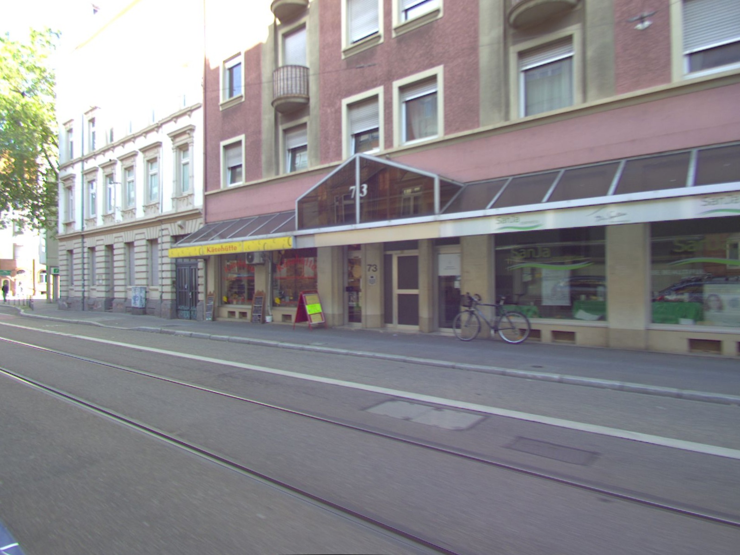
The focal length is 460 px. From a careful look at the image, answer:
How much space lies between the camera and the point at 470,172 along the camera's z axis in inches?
444

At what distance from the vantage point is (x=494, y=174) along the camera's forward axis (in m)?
10.9

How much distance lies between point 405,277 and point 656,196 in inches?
257

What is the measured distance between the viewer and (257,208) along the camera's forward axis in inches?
630

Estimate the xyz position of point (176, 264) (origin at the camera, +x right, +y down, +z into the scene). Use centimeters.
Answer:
(-843, -55, 1953)

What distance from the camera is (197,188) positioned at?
1822cm

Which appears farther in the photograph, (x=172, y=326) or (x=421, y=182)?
(x=172, y=326)

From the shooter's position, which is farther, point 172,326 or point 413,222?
point 172,326

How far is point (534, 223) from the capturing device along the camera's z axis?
29.3 feet

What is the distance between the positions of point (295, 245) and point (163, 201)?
10.2 metres

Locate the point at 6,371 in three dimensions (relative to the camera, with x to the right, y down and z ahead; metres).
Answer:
(-6.44, 1.62, 7.75)

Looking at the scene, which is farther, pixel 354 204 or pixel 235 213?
pixel 235 213

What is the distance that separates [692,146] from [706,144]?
0.20m

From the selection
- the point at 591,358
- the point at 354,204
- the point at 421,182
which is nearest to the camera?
the point at 591,358

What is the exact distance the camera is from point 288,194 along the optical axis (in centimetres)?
1510

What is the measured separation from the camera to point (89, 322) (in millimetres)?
17854

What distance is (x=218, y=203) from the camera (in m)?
17.5

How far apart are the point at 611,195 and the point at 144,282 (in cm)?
1960

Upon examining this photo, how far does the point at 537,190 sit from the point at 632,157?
5.84 feet

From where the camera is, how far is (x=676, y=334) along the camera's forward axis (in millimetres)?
9056

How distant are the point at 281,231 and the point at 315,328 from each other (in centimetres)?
300

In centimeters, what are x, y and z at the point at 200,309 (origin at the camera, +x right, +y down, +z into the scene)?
(-675, 124, 1797)

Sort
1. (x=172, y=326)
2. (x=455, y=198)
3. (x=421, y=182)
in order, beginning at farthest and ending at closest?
(x=172, y=326) > (x=421, y=182) > (x=455, y=198)
